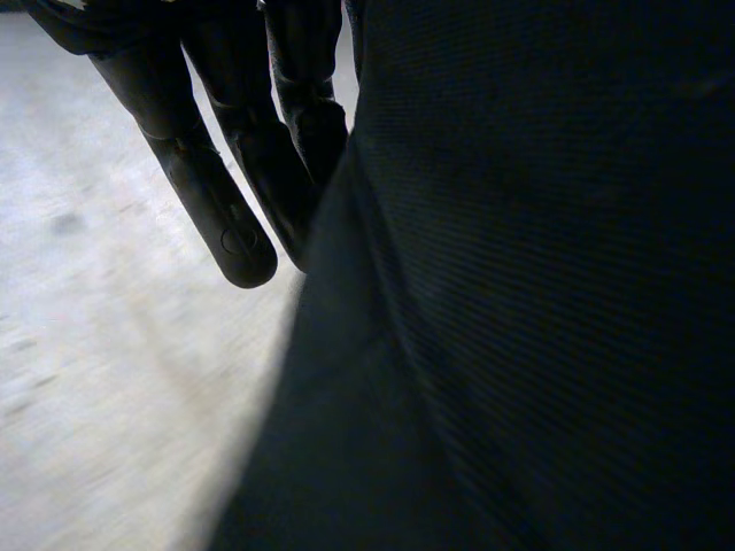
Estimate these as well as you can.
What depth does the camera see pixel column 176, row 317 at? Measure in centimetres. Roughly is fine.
63

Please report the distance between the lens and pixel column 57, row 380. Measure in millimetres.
546

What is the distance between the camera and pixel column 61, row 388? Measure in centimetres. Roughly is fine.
54

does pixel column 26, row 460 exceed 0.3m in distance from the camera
yep

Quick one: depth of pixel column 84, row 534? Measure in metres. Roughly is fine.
0.46

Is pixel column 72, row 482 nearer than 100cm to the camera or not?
yep

